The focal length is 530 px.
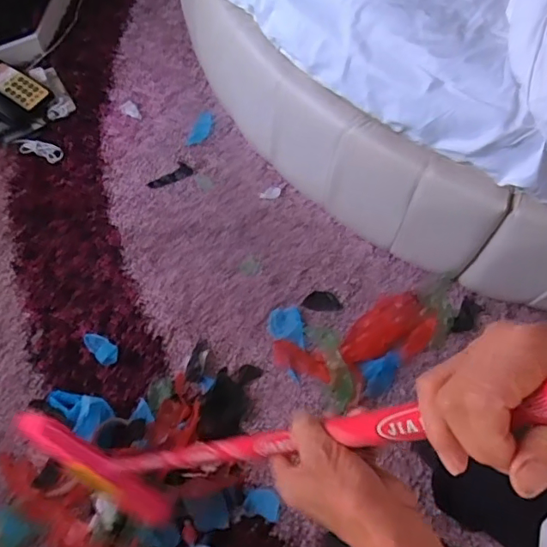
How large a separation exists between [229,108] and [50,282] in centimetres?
66.4

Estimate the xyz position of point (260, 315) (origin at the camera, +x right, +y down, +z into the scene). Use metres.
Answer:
(-0.032, 0.100, 1.283)

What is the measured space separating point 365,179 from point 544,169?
360 millimetres

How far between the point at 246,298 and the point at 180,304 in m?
0.16

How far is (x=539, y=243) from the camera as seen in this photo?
1.09m

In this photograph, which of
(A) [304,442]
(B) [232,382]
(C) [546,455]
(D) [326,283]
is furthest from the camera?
(D) [326,283]

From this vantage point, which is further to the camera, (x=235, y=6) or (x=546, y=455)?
(x=235, y=6)

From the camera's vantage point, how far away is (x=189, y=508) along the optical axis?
1.05 m

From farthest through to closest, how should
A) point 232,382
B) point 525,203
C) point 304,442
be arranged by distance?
point 232,382, point 525,203, point 304,442

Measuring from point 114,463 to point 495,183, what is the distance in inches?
33.40

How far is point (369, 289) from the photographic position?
131.2 centimetres

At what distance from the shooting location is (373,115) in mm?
1088

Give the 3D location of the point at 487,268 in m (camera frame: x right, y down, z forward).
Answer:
(0.493, -0.014, 1.221)

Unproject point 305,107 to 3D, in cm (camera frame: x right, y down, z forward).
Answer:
(6.9, -36.5, 113.8)

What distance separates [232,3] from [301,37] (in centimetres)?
26.9

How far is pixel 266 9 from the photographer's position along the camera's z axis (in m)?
1.13

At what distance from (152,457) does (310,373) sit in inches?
21.81

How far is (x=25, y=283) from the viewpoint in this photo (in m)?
1.27

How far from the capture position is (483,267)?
122.4 cm

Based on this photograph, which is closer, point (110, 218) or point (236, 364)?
point (236, 364)

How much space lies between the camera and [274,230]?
1367 millimetres

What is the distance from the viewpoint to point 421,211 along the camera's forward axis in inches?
46.04

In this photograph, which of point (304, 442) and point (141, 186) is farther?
point (141, 186)
